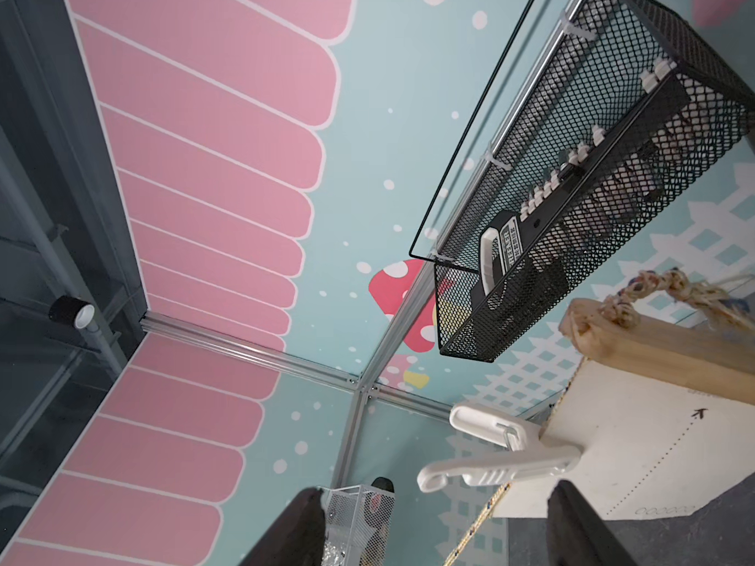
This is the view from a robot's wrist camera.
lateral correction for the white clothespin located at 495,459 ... right
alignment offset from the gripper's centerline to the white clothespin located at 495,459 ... 24 millimeters to the right / 25 millimeters down
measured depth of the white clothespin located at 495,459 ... 142 millimeters
